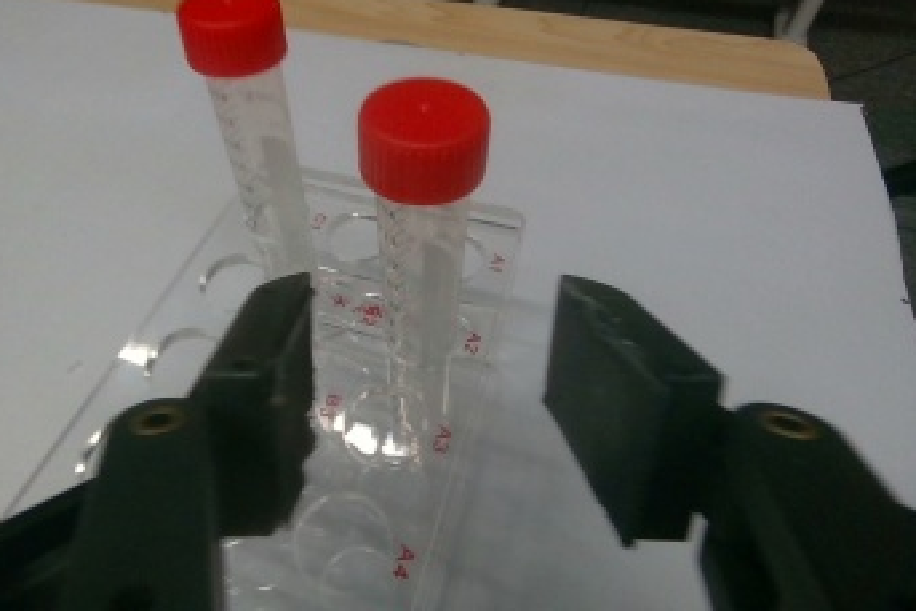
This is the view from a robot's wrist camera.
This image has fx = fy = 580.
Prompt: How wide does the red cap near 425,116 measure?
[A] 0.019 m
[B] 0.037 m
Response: A

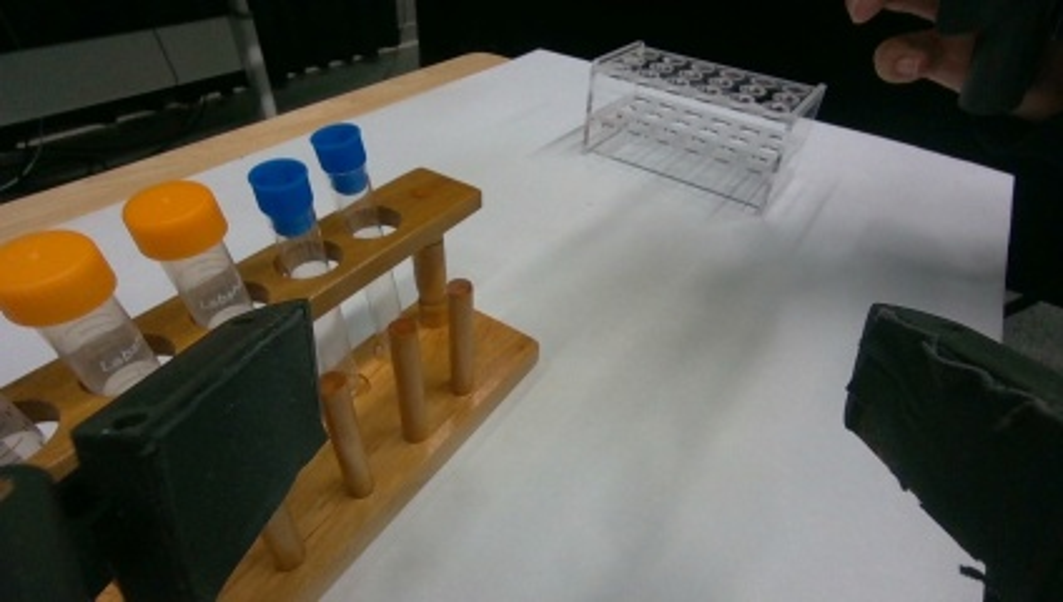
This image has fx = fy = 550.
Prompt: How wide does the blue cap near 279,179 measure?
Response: 0.014 m.

